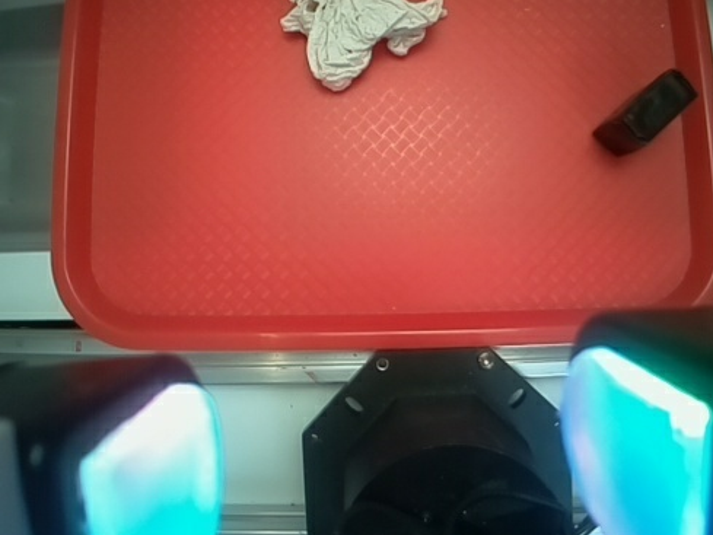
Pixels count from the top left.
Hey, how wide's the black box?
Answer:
Roughly 2.4 centimeters
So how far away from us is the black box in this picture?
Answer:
Roughly 25.6 centimeters
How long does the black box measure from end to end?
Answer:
Roughly 5.7 centimeters
